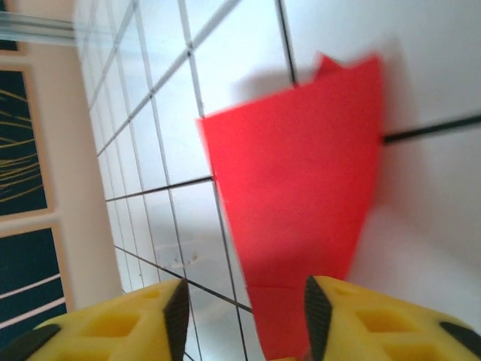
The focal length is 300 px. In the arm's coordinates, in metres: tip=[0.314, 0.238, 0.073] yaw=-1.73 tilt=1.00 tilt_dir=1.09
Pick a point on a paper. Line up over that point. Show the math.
Paper: at (301, 188)
Where the gripper would land: (367, 245)
Error right in the image: about -0.029 m
Error up in the image: about 0.022 m
Image right, in the arm's axes = (cos(yaw), sin(yaw)) = (cos(-1.73), sin(-1.73)) = (-0.159, -0.987)
Image up, in the arm's axes = (-sin(yaw), cos(yaw)) = (0.987, -0.159)
Move = error right * image right + error up * image up = -0.029 * (-0.159, -0.987) + 0.022 * (0.987, -0.159) = (0.026, 0.025) m
Goal = tip + move = (0.314, 0.238) + (0.026, 0.025) = (0.340, 0.263) m
Distance to move = sqrt(0.026^2 + 0.025^2) = 0.036 m
Lined up before moving (within 0.02 m)? 0.036 >= 0.02, so no
